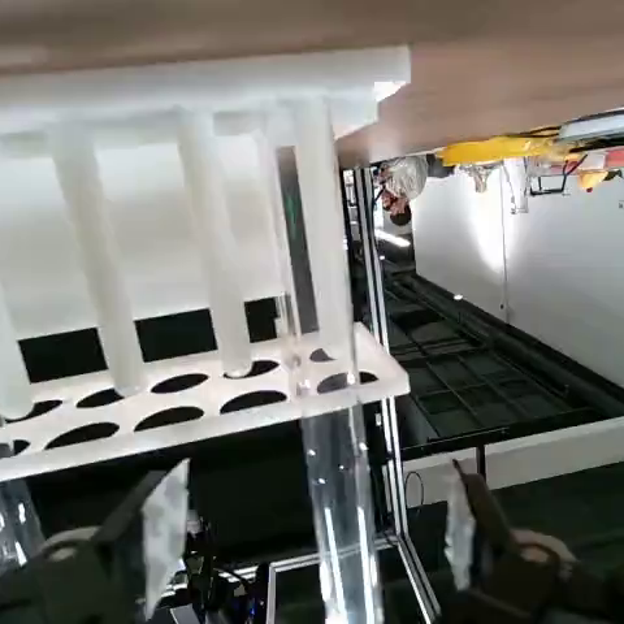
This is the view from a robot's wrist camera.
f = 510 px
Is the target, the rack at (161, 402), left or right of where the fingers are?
left

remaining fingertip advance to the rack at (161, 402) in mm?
approximately 24 mm

